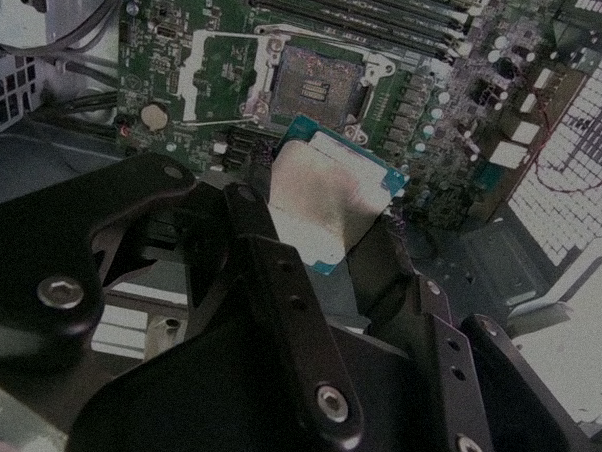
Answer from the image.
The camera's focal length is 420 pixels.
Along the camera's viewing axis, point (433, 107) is 12 in out.
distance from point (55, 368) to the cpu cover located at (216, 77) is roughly 11 in
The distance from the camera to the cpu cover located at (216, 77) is 12 in.
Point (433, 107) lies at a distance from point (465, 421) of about 11 in.
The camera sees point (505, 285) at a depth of 11 in.
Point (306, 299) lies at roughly 3 in from the camera.
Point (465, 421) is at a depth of 3 in.
